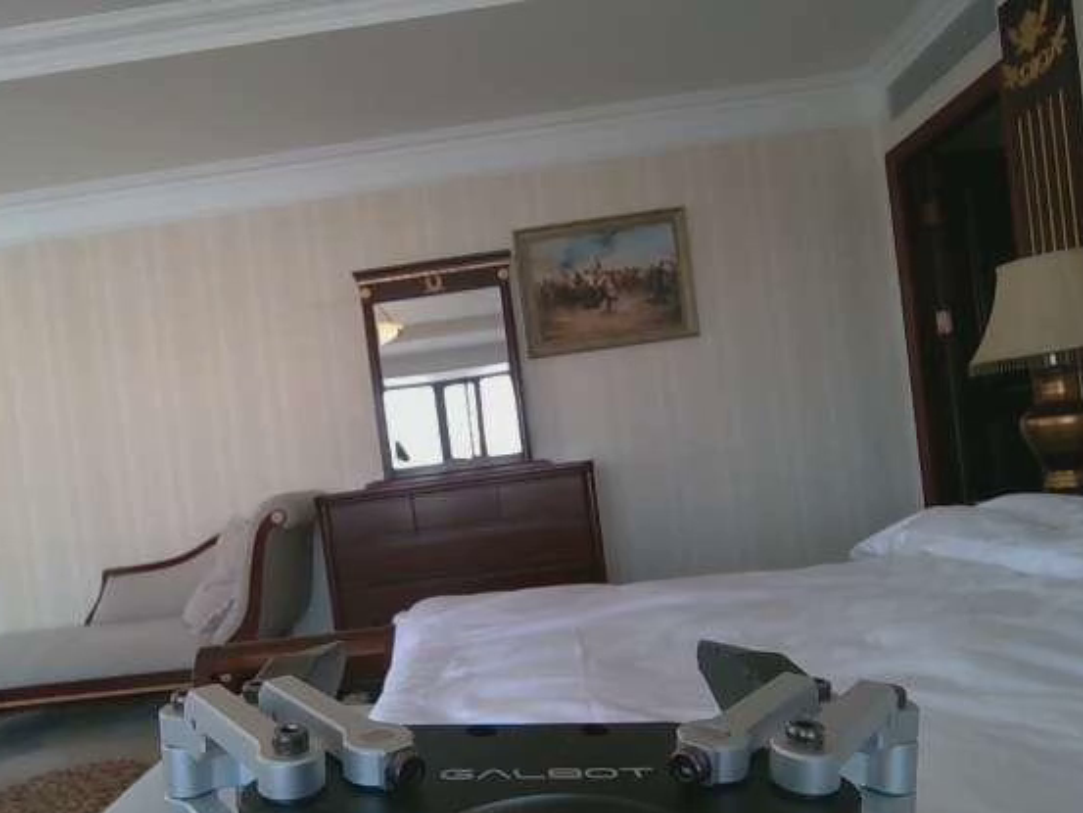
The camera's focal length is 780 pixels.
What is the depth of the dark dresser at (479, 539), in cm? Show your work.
Real size ≈ 113.8 cm
Edges: (327, 562), (598, 522)
Size in the image = √((598 - 327)² + (562 - 522)²) = 274 px
Distance from the camera = focal length × real size / size in the image = 780 × 113.8 / 274 = 324.0 cm
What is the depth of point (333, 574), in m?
3.227
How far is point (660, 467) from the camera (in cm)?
366.4
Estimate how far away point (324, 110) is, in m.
3.260
